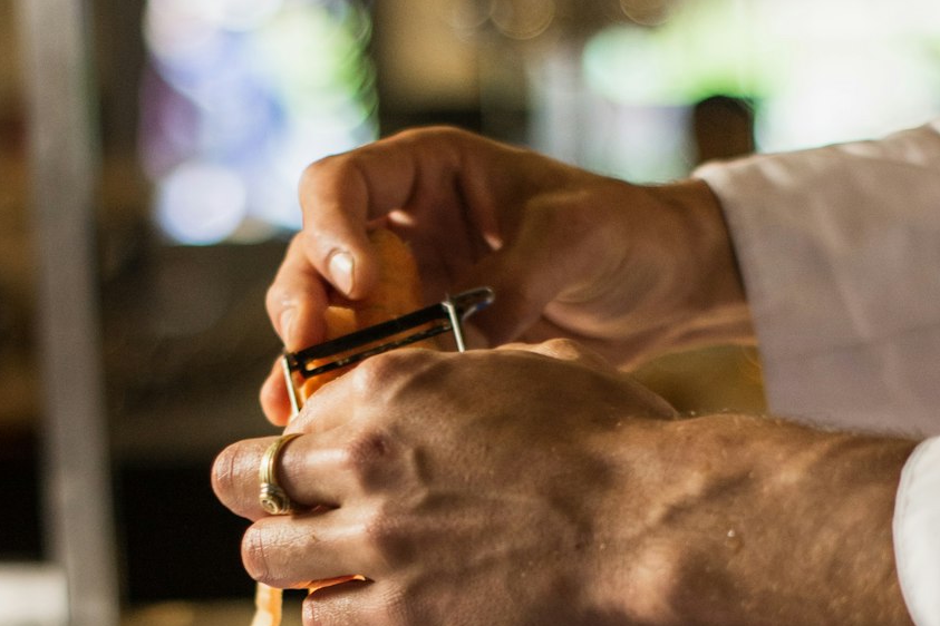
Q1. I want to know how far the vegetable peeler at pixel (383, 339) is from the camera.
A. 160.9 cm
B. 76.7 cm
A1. B

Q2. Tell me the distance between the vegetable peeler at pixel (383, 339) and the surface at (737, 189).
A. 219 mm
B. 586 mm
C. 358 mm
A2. A

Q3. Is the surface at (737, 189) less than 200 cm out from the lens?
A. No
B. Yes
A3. B

